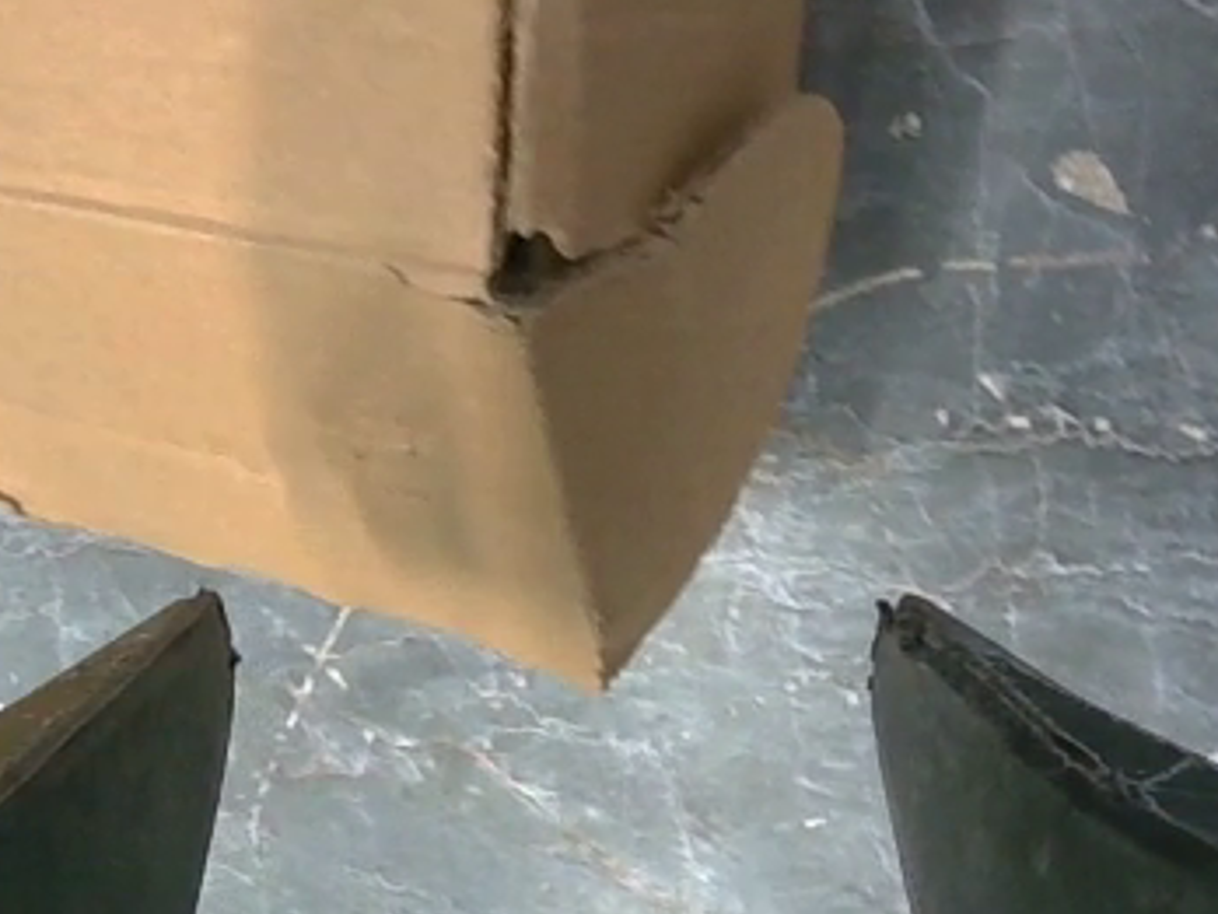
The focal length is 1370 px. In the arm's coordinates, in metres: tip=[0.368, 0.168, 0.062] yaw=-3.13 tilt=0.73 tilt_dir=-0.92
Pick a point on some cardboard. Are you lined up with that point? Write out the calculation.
Cardboard: pixel (169, 89)
Spot straight below the gripper: (546, 631)
Error right in the picture ≈ -0.033 m
Error up in the picture ≈ 0.057 m
Picture right, in the arm's axes = (cos(yaw), sin(yaw)) = (cos(-3.13), sin(-3.13)) = (-1.000, -0.012)
Picture up, in the arm's axes = (-sin(yaw), cos(yaw)) = (0.012, -1.000)
Move = error right × picture right + error up × picture up = -0.033 × (-1.000, -0.012) + 0.057 × (0.012, -1.000) = (0.034, -0.057) m
Goal = tip + move = (0.368, 0.168) + (0.034, -0.057) = (0.402, 0.111) m
Length of the move = √(0.034² + (-0.057)²) = 0.066 m
Lined up (within 0.02 m)? 0.066 ≥ 0.02, so no
